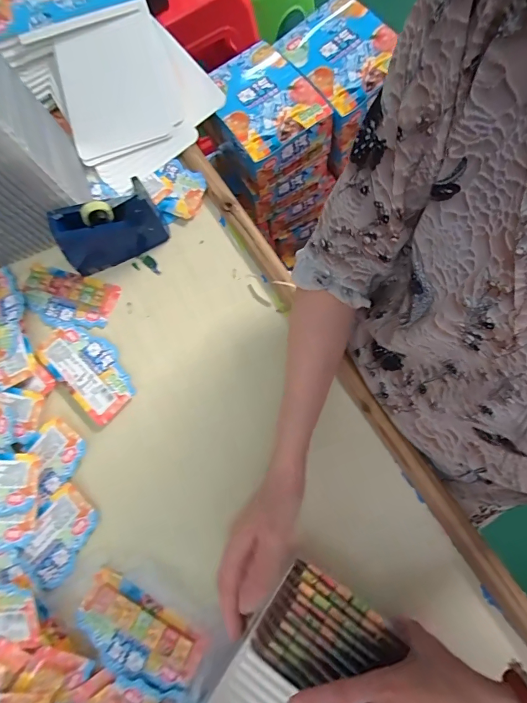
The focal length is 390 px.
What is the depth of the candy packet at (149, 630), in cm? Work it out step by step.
Endpoints: (82, 599), (191, 679)
Actual span ~ 14.7 cm
Apparent span = sqrt((191 - 82)**2 + (679 - 599)**2) = 135 px
Distance = focal length * actual span / apparent span = 390 * 14.7 / 135 = 42.5 cm
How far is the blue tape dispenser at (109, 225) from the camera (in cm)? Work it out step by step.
Endpoints: (59, 249), (156, 209)
Actual span ~ 14.0 cm
Apparent span = sqrt((156 - 59)**2 + (249 - 209)**2) = 105 px
Distance = focal length * actual span / apparent span = 390 * 14.0 / 105 = 52.0 cm
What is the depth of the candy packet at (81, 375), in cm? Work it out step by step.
Endpoints: (56, 329), (124, 407)
Actual span ~ 13.5 cm
Apparent span = sqrt((124 - 56)**2 + (407 - 329)**2) = 103 px
Distance = focal length * actual span / apparent span = 390 * 13.5 / 103 = 51.1 cm
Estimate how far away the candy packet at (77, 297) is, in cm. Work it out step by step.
Endpoints: (23, 286), (112, 311)
Actual span ~ 13.0 cm
Apparent span = sqrt((112 - 23)**2 + (311 - 286)**2) = 92 px
Distance = focal length * actual span / apparent span = 390 * 13.0 / 92 = 55.1 cm
